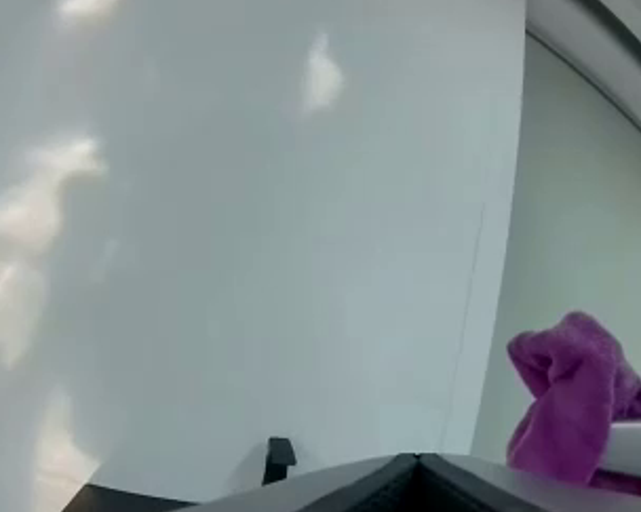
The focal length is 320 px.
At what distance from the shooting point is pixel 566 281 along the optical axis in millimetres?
1039

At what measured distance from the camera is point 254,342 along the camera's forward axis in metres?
0.647

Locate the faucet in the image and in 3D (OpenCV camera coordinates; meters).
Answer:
(281, 458), at (-0.093, 0.382, 0.554)

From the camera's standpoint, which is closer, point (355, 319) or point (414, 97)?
point (355, 319)

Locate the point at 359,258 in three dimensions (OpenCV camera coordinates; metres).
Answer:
(0.084, 0.004, 0.704)

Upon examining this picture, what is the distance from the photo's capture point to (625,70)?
3.811 feet

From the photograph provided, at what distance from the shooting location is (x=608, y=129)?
1244 millimetres

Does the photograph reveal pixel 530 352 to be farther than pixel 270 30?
No

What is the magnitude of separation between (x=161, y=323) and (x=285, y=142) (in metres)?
0.451

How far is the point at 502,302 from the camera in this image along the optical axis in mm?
962

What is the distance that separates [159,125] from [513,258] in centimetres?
111.4

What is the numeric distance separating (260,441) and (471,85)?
1.082 meters

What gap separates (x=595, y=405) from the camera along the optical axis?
93mm

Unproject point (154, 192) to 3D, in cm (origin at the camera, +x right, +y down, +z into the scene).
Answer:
(-33.9, -13.2, 65.8)

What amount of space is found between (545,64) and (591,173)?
0.590 meters

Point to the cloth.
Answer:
(580, 397)

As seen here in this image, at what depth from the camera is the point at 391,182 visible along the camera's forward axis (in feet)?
2.434

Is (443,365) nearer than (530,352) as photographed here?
No

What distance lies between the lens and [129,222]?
0.643 meters
